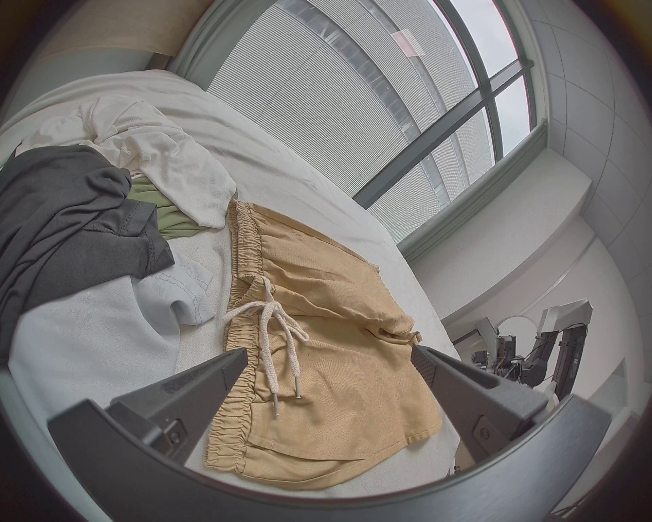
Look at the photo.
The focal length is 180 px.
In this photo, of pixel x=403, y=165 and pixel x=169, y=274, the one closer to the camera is pixel x=169, y=274.
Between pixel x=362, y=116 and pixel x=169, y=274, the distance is 133.5cm.
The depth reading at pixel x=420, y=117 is 100.0cm.
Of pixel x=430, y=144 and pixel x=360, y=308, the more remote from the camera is pixel x=430, y=144.
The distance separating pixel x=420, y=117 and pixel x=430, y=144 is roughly 22.9cm.
